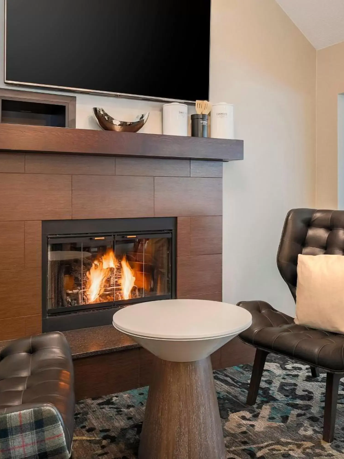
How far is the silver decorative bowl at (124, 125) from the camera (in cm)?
278.7
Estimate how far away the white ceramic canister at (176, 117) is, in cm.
299.8
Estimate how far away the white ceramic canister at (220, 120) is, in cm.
315.2
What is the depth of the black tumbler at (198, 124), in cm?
308.8
